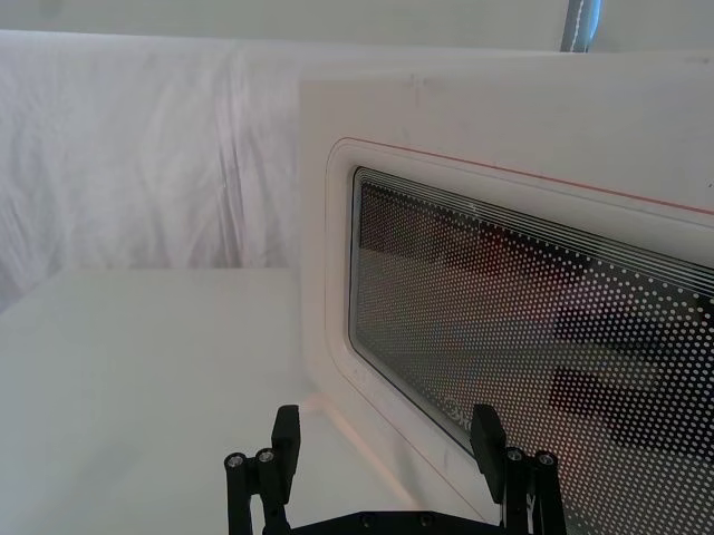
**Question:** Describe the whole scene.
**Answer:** A white appliance that looks like a microwave stands on a pale surface, with a dark, reflective window on its front. White, wrinkled fabric hangs behind it. The black jaws of a gripper reach in from the bottom of the view.

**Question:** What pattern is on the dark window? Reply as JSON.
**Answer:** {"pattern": "dots"}

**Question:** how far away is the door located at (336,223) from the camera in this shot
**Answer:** 28.8 cm

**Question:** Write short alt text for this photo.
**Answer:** A black gripper in front of a white microwave-like appliance on a white surface.

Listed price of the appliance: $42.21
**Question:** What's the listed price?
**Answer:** $42.21

